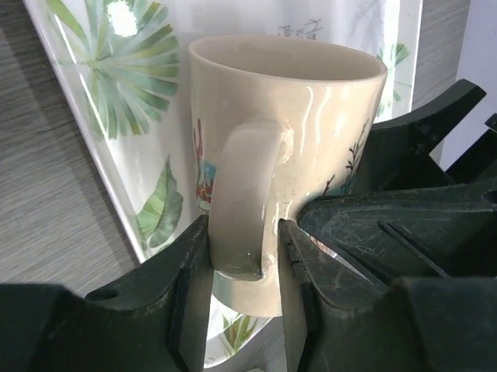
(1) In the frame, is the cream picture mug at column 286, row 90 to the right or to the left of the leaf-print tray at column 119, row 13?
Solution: right
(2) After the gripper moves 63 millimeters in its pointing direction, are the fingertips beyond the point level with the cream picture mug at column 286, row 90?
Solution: Yes.
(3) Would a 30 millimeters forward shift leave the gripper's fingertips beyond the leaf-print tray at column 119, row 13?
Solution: No.
